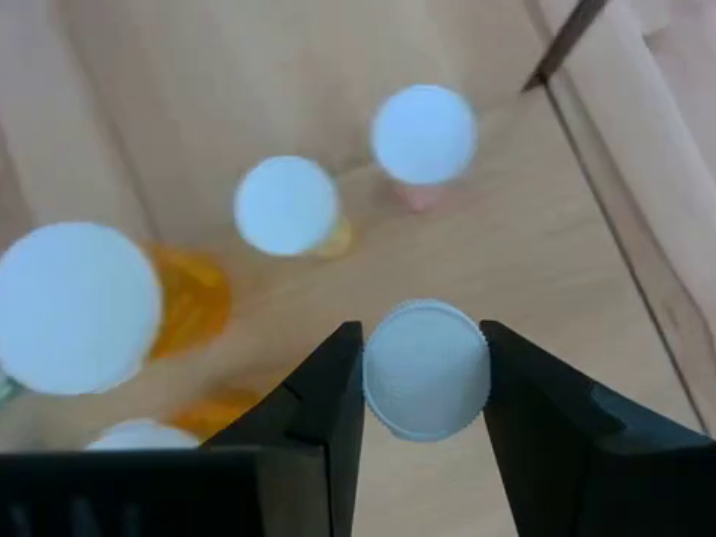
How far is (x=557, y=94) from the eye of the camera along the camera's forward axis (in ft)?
0.726

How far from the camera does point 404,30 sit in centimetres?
23.1

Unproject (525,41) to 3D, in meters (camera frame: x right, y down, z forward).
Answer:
(0.080, -0.108, 0.224)

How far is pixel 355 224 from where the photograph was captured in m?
0.186

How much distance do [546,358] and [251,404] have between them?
131mm

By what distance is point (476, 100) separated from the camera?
0.739 feet

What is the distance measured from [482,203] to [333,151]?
8.5 centimetres

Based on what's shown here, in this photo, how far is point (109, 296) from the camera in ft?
0.419

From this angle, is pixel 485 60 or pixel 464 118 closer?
pixel 464 118

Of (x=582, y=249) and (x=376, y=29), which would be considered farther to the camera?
(x=376, y=29)

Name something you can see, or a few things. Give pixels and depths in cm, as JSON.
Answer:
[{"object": "small round white-capped medicine bottle", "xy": [427, 370], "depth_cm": 9.4}]

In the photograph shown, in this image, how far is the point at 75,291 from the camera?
0.423ft

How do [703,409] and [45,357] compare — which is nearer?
[45,357]

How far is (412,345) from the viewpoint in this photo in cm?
9.5

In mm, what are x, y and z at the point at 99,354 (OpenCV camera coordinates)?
(-66, 22, 128)

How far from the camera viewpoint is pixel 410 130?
125 mm

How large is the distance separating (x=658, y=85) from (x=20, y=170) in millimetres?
315

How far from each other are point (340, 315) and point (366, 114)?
103 millimetres
